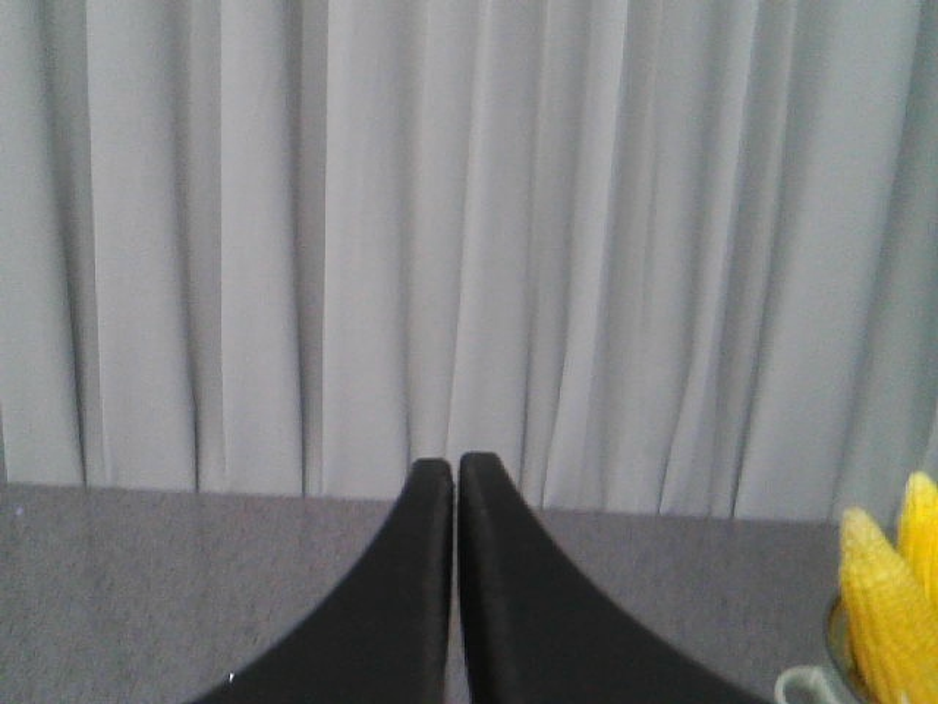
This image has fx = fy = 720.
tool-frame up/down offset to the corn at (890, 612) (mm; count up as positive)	-215
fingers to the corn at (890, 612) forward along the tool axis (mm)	199
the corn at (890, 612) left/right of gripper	right
